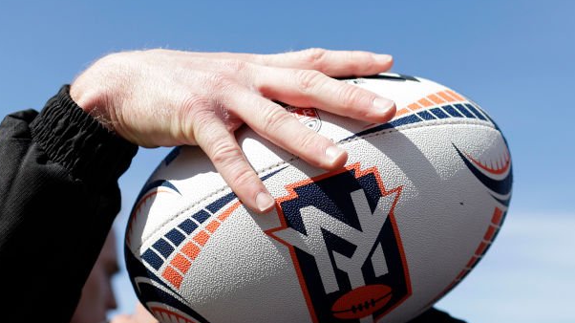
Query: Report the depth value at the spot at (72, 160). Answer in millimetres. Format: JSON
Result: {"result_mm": 633}
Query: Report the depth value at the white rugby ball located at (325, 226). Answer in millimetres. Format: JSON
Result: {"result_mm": 623}
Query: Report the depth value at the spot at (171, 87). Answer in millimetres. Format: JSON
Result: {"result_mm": 625}
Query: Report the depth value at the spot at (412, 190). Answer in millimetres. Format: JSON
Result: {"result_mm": 647}
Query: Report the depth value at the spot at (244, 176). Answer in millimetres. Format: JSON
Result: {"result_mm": 605}
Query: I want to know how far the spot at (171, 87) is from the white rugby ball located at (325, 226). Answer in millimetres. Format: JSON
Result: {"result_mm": 142}
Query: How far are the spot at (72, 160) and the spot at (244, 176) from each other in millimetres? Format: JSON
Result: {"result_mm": 126}
